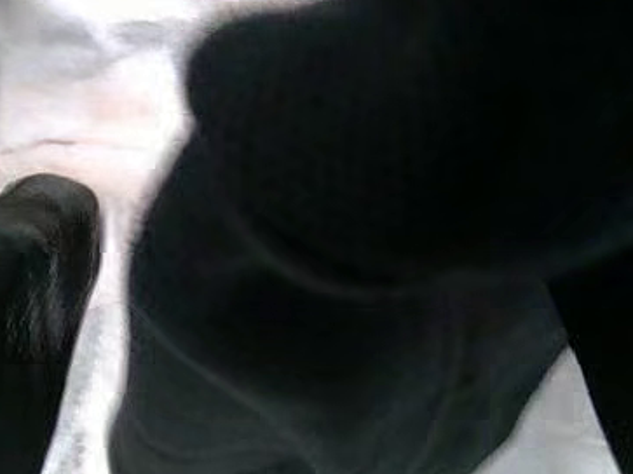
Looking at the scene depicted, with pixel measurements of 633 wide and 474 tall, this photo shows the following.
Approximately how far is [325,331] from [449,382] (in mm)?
39

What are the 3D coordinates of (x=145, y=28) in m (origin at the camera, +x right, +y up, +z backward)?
(-0.211, 0.257, -0.843)

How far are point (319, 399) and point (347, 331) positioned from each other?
15 millimetres

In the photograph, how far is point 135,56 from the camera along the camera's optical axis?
0.83 m

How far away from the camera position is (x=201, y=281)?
0.08m

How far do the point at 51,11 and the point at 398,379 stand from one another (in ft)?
2.90

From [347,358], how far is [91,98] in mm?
804

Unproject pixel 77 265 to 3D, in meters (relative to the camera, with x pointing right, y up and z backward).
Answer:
(-0.029, -0.003, -0.085)

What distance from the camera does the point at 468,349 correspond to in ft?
0.36

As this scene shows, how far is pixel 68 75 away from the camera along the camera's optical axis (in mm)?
833

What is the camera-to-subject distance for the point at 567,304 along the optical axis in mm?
95

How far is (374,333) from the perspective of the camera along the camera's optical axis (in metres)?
0.09

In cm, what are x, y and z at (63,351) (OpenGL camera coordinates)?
(-3.1, -1.4, -8.5)

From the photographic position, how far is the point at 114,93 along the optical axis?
82.4 cm

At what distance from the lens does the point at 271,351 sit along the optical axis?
0.282ft

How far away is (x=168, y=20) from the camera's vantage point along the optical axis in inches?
33.22

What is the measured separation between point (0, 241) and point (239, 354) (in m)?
0.03
